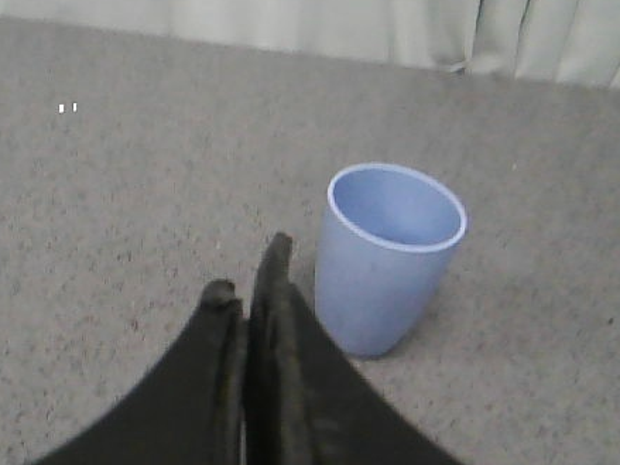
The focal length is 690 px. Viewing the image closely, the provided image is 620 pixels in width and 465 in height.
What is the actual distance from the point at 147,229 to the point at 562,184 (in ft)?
1.251

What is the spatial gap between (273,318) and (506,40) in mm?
756

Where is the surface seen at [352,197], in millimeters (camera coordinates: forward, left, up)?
(425, -26, 22)

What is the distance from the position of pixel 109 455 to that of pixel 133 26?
0.737 m

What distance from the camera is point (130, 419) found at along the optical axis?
77mm

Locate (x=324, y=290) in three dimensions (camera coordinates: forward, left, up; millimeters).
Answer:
(419, -8, -34)

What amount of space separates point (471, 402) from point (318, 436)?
381 millimetres

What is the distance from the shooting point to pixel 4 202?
490mm

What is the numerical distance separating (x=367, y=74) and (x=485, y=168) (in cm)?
19.1

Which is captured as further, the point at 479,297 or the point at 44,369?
the point at 479,297

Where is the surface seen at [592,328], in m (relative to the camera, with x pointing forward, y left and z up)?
(0.507, -0.195, -0.065)

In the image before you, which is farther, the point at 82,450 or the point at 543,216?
the point at 543,216

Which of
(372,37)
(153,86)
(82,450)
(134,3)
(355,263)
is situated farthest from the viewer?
(372,37)

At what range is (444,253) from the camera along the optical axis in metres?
0.374

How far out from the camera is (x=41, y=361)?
0.396 metres

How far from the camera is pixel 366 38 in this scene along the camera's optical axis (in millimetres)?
779

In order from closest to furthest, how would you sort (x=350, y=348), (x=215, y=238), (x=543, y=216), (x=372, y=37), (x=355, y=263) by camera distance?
(x=355, y=263) → (x=350, y=348) → (x=215, y=238) → (x=543, y=216) → (x=372, y=37)

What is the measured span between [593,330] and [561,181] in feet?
0.623

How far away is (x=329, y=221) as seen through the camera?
1.269ft

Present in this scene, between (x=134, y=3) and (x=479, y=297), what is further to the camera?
(x=134, y=3)

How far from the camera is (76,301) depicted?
1.425ft

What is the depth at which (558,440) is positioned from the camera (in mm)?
427

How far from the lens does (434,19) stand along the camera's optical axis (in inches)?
30.15
